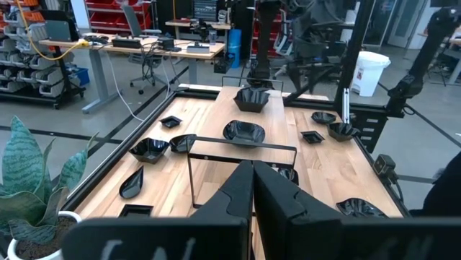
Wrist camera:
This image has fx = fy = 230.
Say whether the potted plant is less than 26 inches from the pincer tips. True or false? True.
